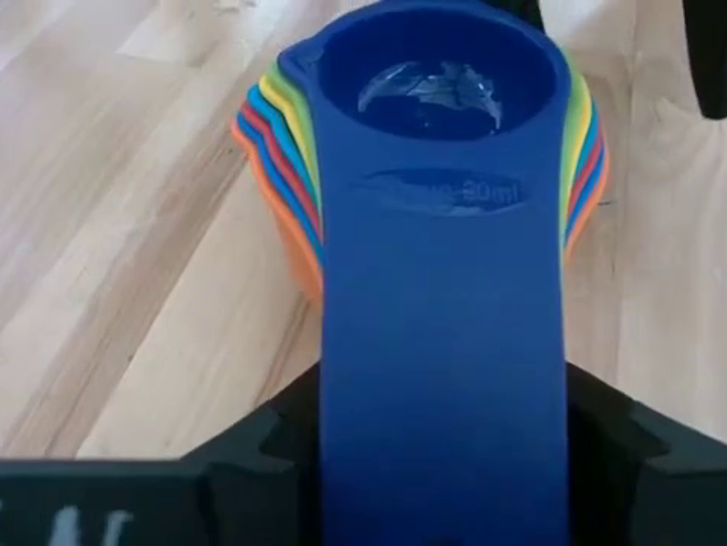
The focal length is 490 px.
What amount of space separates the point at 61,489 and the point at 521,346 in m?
0.057

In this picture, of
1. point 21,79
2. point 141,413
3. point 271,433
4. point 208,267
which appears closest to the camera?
point 271,433

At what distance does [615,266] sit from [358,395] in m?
0.119

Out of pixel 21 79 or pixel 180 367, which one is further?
pixel 21 79

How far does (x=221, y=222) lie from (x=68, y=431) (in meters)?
0.080

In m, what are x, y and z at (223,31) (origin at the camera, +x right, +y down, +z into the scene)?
(-0.069, -0.119, 0.243)

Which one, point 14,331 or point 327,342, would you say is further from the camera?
point 14,331

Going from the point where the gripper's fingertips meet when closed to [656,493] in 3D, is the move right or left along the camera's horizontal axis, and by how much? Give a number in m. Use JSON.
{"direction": "right", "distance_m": 0.018}

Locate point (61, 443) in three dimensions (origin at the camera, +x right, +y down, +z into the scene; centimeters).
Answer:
(-8.4, 4.8, 13.8)

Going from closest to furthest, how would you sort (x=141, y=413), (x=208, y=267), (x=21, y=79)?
1. (x=141, y=413)
2. (x=208, y=267)
3. (x=21, y=79)

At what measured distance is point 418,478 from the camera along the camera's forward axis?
67 millimetres

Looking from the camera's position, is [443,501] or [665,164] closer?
[443,501]

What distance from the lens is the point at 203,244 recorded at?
0.171 metres

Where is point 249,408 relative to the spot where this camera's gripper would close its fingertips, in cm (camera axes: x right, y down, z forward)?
(-4.7, 1.9, 3.0)

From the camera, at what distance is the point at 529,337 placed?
0.233 ft

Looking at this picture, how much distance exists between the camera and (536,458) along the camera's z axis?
0.066 meters

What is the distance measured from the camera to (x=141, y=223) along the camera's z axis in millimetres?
179

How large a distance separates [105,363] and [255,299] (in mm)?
48

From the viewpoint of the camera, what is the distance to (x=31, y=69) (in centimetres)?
23.7

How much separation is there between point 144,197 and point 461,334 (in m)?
0.154

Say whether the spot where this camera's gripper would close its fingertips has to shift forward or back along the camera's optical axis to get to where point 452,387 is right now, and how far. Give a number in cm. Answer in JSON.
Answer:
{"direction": "back", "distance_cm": 3.9}

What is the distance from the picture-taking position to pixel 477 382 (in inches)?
2.73

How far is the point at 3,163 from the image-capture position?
0.203m

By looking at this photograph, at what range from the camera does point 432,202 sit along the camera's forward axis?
0.257 feet

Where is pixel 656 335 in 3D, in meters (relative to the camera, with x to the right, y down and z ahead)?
(0.086, 0.019, 0.140)

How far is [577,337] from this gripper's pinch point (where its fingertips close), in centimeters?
5.9

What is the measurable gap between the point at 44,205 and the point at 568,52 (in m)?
0.225
